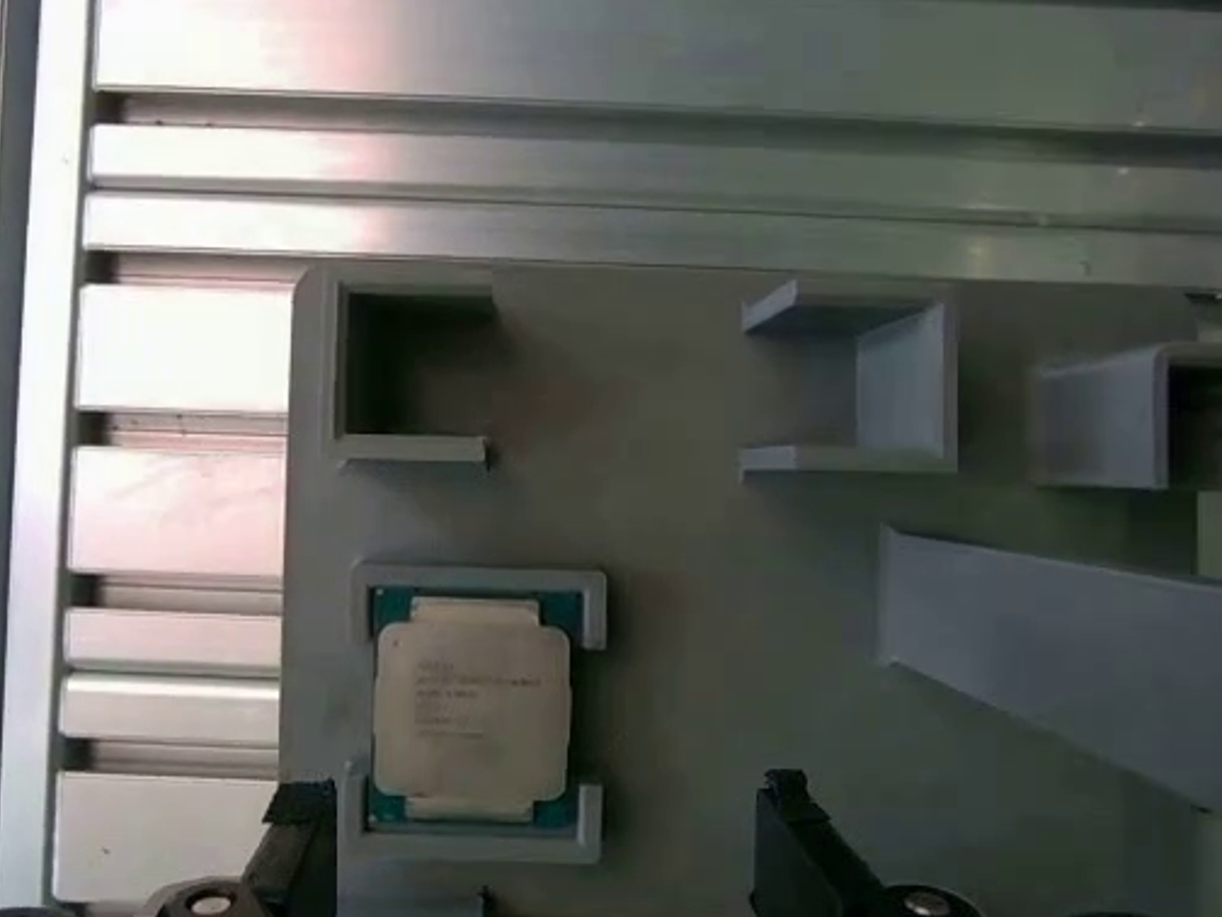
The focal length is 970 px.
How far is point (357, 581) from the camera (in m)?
0.216
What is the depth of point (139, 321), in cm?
23.8
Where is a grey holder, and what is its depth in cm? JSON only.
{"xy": [888, 408], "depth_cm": 21.4}
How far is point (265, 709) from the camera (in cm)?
23.5
